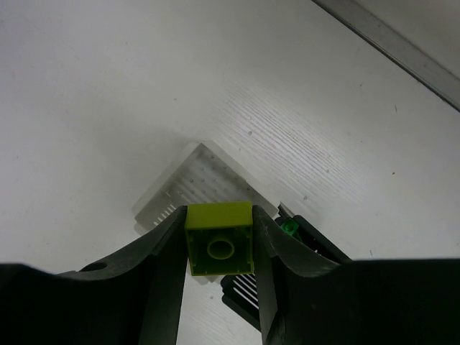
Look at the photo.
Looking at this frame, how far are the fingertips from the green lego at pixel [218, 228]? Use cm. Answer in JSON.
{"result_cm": 2.0}

